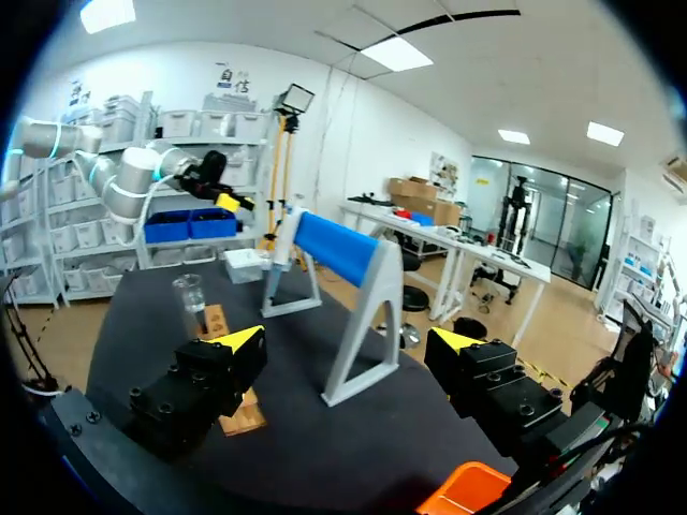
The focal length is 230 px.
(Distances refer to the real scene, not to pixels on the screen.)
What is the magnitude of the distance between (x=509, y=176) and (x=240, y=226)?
576.2 cm

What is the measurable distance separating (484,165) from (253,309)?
6198mm

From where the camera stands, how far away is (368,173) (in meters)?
3.195

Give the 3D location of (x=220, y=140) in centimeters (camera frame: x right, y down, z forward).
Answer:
(-102.0, -88.6, 144.8)

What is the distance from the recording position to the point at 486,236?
4.371 metres

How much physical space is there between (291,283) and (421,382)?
48.5 centimetres

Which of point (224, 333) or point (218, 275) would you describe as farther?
point (218, 275)

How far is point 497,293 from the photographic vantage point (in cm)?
253.7

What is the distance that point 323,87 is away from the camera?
7.563ft

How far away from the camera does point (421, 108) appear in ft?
11.092

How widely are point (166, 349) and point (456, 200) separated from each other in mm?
5761

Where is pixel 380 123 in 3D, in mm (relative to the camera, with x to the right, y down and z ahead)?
(493, -1920, 3030)

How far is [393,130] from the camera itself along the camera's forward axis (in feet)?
10.557

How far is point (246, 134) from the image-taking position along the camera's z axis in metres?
1.593

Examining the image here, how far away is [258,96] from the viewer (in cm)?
190.9

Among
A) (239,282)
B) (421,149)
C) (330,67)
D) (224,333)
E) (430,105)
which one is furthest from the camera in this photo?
(421,149)

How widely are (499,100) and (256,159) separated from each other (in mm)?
3258

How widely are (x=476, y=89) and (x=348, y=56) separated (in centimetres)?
170.8

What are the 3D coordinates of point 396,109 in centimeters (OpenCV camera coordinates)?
(79.0, -228.6, 311.3)

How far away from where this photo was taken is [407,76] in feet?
7.471

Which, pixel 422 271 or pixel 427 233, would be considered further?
pixel 422 271

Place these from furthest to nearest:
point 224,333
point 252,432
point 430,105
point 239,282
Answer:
point 430,105, point 239,282, point 224,333, point 252,432

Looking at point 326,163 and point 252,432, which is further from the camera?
point 326,163
